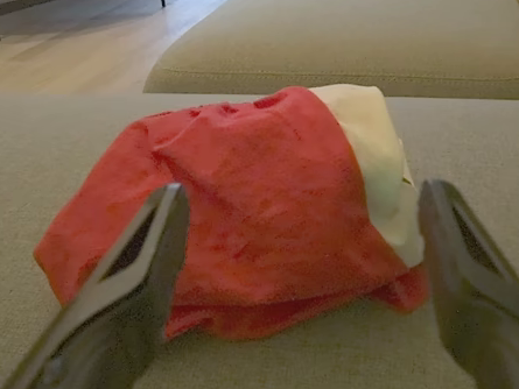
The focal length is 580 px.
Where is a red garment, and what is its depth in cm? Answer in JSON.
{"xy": [289, 253], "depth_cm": 24.8}
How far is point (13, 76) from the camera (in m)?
1.847
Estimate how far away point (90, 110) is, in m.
0.542
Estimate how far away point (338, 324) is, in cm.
28.0
